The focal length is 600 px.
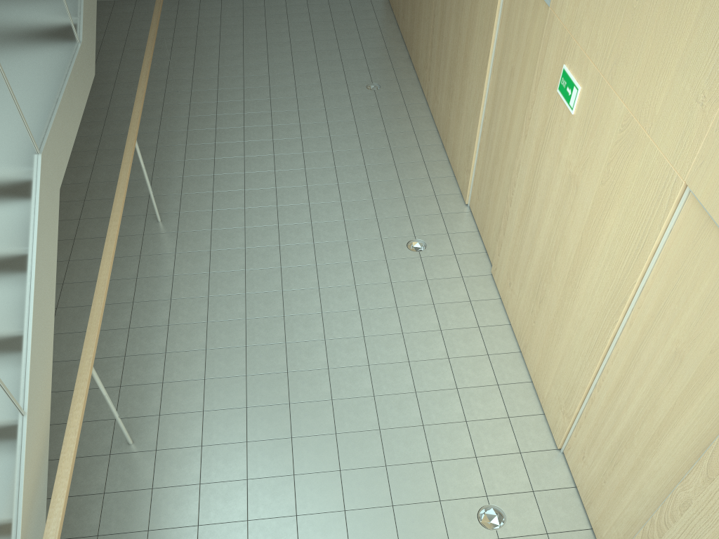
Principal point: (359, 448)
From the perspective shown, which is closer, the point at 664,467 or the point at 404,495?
the point at 664,467

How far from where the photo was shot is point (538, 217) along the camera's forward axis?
13.8 feet

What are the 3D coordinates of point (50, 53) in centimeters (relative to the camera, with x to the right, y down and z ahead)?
(-197, -251, 379)

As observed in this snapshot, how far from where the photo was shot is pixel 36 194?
3.39 m

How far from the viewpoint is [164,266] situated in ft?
17.9

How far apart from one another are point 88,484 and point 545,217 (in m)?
3.64

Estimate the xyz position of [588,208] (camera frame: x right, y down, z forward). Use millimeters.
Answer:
(1334, -1400, 3481)

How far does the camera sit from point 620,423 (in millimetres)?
3405

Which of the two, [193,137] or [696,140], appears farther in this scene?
[193,137]

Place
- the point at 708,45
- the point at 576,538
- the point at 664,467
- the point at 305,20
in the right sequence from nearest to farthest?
the point at 708,45
the point at 664,467
the point at 576,538
the point at 305,20

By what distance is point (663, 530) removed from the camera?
3.02 metres

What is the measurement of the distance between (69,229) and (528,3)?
14.4 ft

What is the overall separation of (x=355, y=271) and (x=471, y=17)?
2.43m

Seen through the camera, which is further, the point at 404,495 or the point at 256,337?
the point at 256,337

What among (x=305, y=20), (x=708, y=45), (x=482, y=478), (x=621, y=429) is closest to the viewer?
(x=708, y=45)

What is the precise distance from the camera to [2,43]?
316cm

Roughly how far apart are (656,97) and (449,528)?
101 inches

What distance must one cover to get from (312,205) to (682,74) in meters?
4.01

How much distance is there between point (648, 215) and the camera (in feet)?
9.48

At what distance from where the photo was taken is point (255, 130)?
22.5ft

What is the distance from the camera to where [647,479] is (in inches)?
125

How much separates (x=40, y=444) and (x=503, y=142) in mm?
4145

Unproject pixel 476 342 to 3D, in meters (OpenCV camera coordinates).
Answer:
(0.96, -0.87, 4.89)
